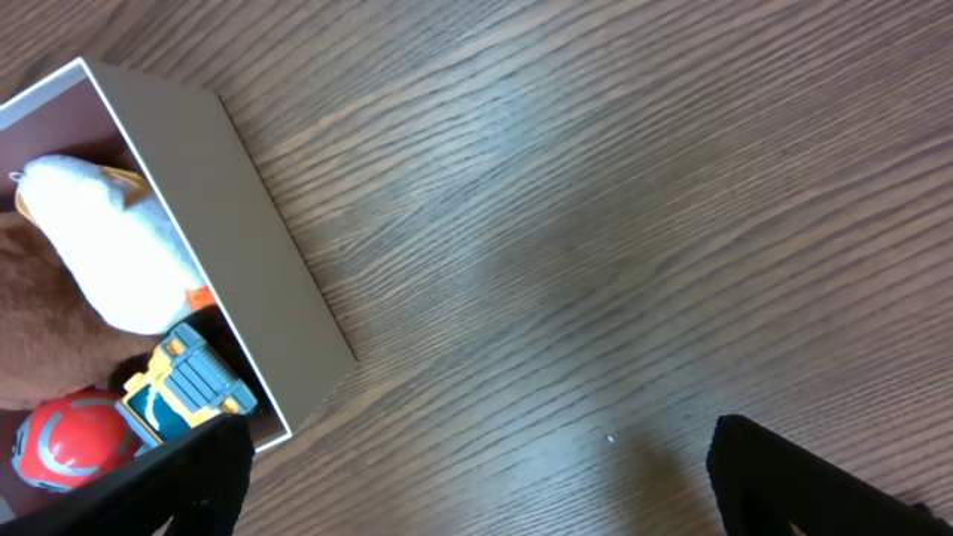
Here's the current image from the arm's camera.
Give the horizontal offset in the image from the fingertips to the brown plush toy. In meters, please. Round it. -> For the brown plush toy: 0.23 metres left.
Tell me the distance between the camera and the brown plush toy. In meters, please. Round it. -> 0.27 metres, roughly.
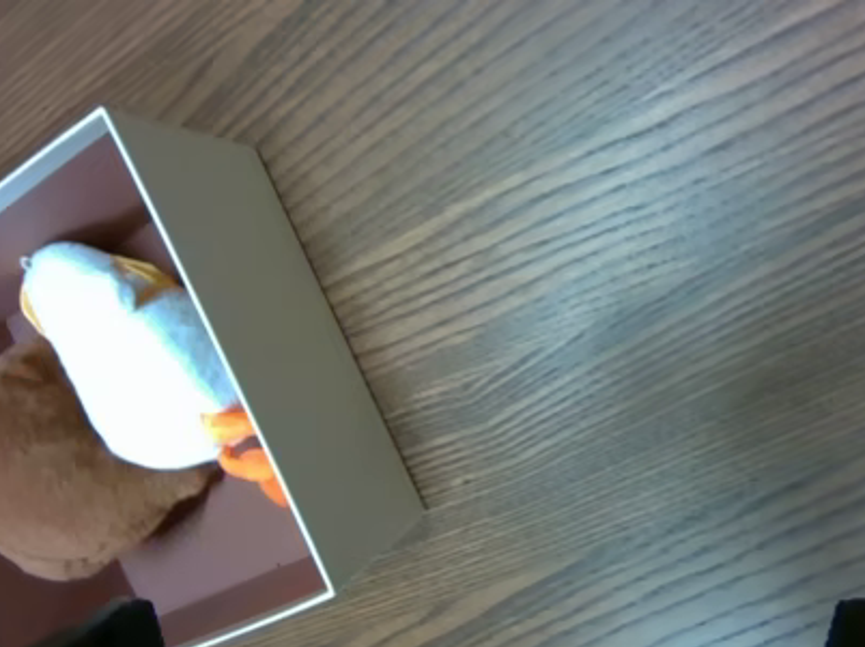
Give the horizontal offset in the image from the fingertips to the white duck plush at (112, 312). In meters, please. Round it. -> For the white duck plush at (112, 312): 0.15 metres left.
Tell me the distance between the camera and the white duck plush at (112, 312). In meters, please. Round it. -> 0.28 metres, roughly.
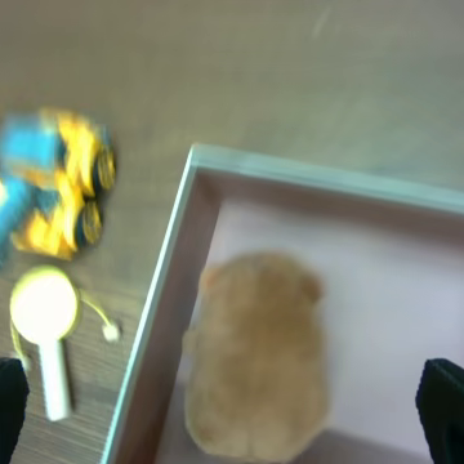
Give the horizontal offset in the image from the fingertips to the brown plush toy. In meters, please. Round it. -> For the brown plush toy: 0.02 metres right.
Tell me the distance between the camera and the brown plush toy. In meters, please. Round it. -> 0.21 metres, roughly.
